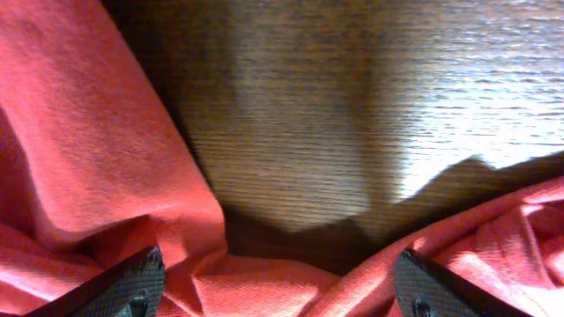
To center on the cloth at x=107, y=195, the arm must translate left.
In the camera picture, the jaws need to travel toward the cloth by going up.
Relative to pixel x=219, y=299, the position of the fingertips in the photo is higher.
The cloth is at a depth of 8.5 centimetres.
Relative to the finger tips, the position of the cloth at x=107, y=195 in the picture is higher.
